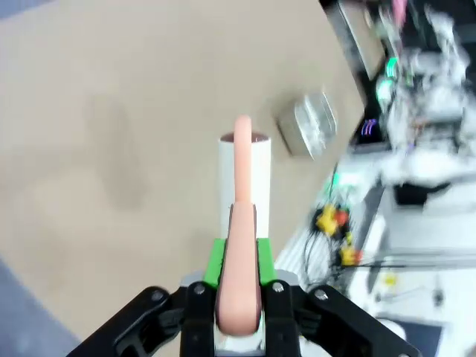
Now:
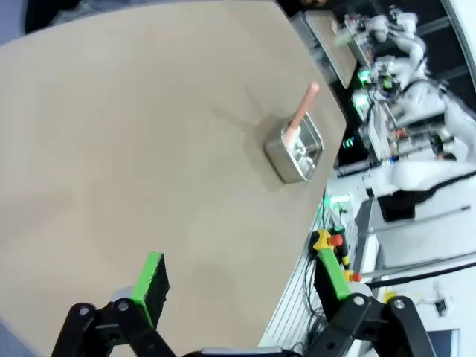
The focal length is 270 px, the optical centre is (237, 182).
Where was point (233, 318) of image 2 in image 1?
hidden
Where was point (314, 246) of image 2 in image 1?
[319, 219]
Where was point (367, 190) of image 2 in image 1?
[379, 172]
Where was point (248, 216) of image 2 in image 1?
hidden
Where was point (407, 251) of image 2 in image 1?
[414, 238]
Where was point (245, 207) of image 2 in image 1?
hidden
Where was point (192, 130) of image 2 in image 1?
[208, 100]
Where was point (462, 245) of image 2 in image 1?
[467, 242]
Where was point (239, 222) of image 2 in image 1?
hidden
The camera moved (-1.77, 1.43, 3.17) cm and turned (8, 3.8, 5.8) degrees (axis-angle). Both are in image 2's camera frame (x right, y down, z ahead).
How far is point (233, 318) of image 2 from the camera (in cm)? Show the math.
Same point in image 1: hidden, so can't triangulate
Depth by eye ≈ 38.7 cm
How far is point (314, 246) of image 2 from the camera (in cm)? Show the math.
Same point in image 1: (319, 219)
Lens distortion: small
With the camera's turn undone = (319, 219) rotated by (-8, -3.8, -5.8) degrees = (307, 250)
Shift in x = 307 - 314 = -7 px, too small to triangulate
Depth by eye ≈ 85.5 cm
